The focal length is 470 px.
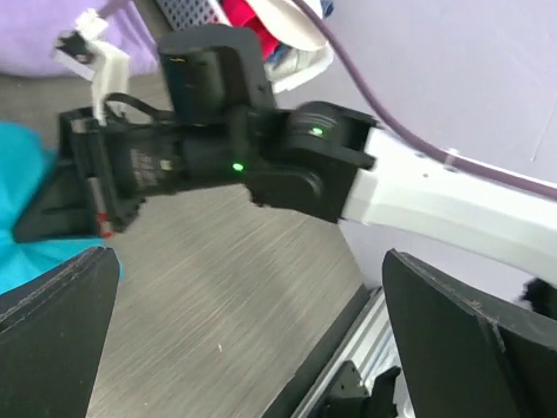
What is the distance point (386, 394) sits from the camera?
538 millimetres

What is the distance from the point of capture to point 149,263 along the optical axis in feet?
1.593

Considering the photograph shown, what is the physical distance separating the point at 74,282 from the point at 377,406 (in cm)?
50.5

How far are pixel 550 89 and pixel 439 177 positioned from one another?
1.435ft

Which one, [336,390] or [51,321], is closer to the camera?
[51,321]

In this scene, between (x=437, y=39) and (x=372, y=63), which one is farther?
(x=372, y=63)

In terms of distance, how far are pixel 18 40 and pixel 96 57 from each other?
0.499 feet

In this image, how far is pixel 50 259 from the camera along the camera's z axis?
0.374 m

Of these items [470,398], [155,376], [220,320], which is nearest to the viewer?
[470,398]

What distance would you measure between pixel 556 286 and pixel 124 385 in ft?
1.191

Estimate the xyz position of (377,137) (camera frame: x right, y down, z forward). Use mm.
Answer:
(68, -50, 324)

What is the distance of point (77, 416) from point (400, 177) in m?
0.239

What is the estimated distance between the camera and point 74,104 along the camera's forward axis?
476 mm

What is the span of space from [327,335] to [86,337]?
596mm

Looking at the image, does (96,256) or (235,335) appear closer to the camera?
(96,256)

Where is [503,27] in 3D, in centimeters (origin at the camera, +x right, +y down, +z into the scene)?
(30.4, -24.6, 63.0)

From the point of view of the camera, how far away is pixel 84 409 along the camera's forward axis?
119mm

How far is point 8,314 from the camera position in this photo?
0.085 meters

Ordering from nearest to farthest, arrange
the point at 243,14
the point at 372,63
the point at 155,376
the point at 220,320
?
1. the point at 155,376
2. the point at 220,320
3. the point at 243,14
4. the point at 372,63

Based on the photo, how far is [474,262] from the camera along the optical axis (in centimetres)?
76.8

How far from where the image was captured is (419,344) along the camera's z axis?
0.385 ft

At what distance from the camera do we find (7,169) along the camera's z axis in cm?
35.0

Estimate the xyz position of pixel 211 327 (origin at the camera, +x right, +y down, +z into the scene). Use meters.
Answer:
(-0.076, 0.134, 0.523)
